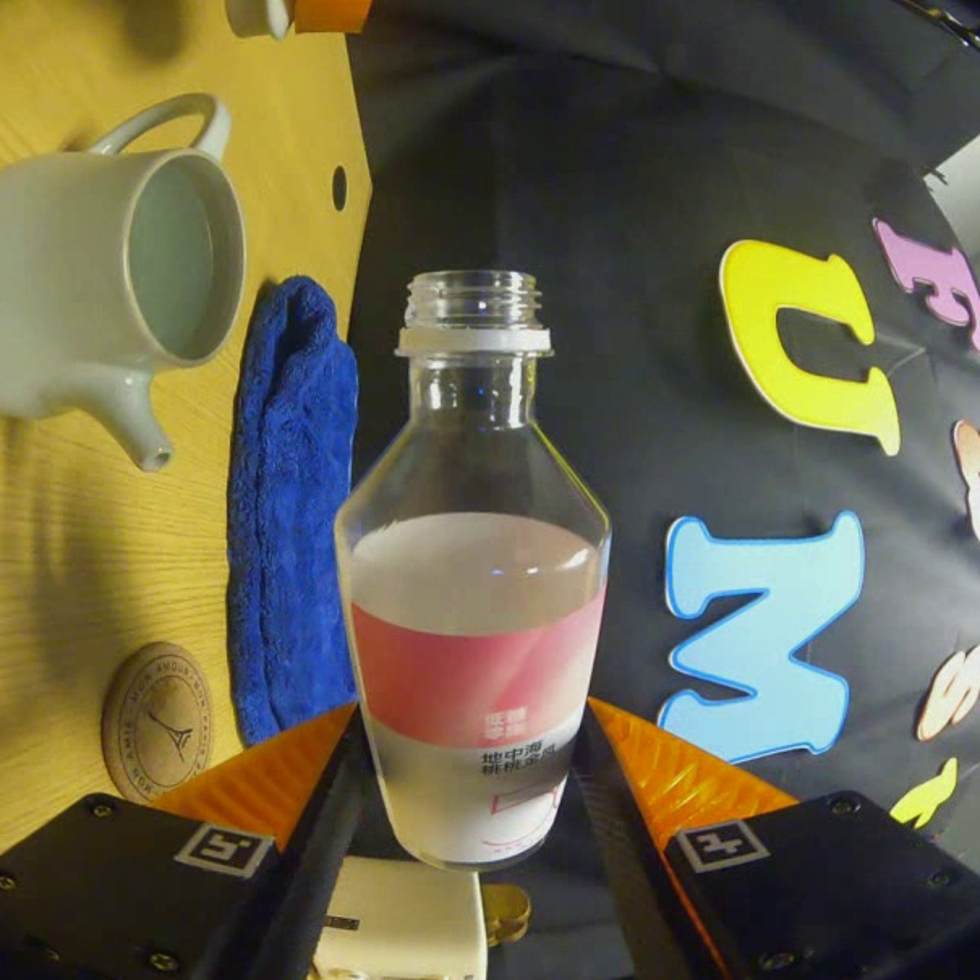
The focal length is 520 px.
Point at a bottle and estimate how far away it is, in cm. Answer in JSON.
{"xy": [468, 522], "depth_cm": 9.0}
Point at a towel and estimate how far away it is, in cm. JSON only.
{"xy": [295, 396], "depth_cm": 30.3}
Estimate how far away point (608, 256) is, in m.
0.567
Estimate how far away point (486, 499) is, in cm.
9.2
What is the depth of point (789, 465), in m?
0.551
